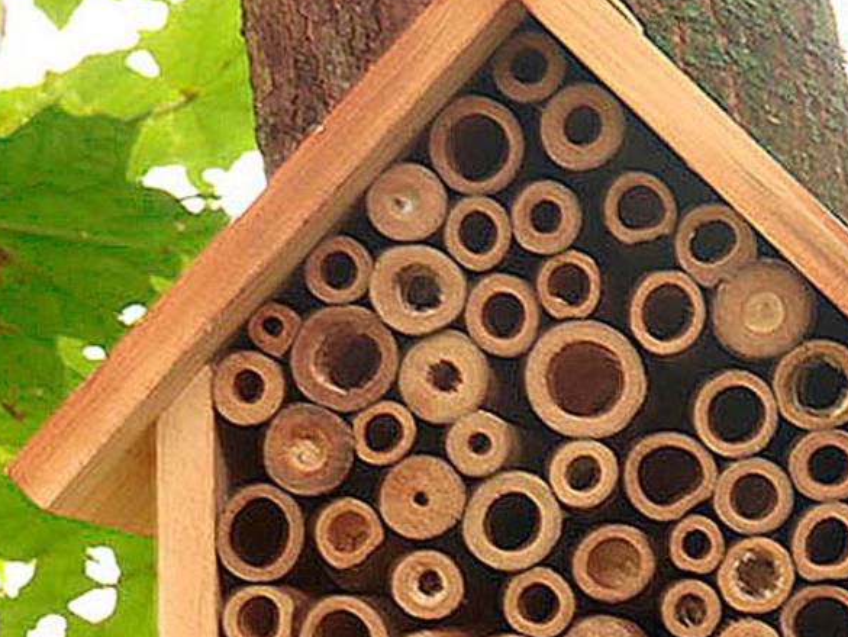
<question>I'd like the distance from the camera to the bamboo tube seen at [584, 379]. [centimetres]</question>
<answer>roughly 63.1 cm</answer>
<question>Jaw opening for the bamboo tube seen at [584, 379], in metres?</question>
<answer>roughly 0.020 m</answer>
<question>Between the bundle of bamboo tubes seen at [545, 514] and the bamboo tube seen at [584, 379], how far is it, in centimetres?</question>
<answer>roughly 2.7 cm</answer>
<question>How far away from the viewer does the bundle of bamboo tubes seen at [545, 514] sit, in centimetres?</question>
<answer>roughly 62.0 cm</answer>
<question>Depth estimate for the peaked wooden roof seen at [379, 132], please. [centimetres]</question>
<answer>roughly 61.6 cm</answer>
